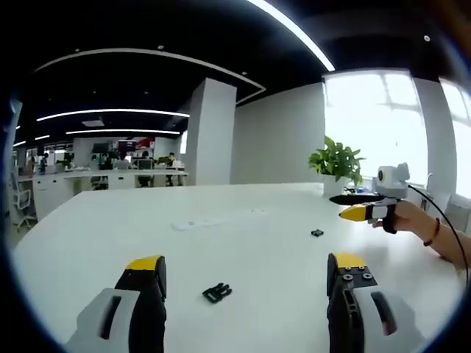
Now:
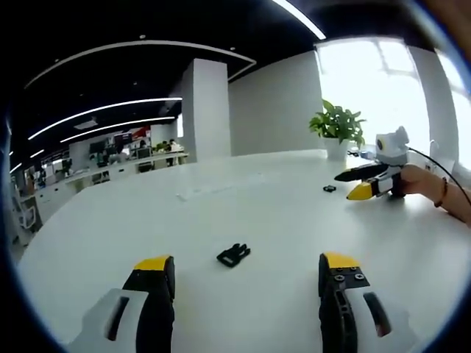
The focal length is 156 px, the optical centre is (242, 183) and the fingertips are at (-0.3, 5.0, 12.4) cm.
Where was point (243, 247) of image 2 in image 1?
[226, 287]
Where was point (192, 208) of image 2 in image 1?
[185, 239]
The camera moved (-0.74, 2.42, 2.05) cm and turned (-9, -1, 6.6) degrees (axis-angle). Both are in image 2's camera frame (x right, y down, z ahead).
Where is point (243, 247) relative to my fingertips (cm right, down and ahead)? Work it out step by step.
In image 1: (226, 287)
Lens distortion: too large to triangulate
Estimated depth ≈ 13.8 cm
Right of the camera ≈ 0.2 cm
Down from the camera ≈ 6.0 cm
Offset = (right, down, depth) - fingertips = (0.2, 6.0, 13.8) - (-0.3, 5.0, 12.4) = (0.5, 1.0, 1.4) cm
Between the fingers? maybe
